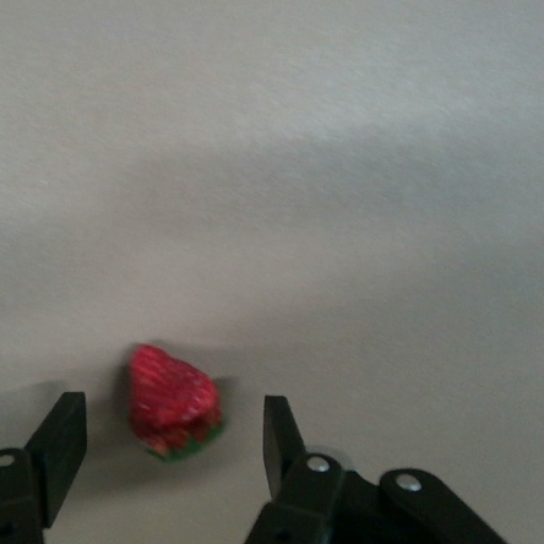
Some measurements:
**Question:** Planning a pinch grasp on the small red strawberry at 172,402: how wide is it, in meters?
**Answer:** 0.031 meters.

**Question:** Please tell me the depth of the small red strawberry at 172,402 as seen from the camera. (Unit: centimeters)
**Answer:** 15.4 centimeters.

